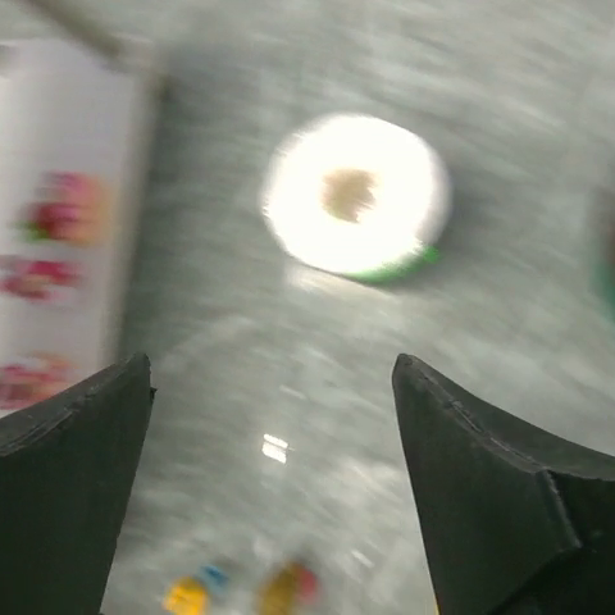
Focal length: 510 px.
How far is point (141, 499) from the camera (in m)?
0.482
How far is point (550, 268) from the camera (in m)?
0.359
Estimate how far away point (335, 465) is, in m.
0.413
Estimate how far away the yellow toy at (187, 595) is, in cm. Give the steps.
True size ≈ 3.3 cm
Endpoints: (167, 595), (208, 595)
Size in pixels = 208 − 167 = 41 px
Depth = focal length × true size / size in pixels = 510 × 3.3 / 41 = 41.0 cm
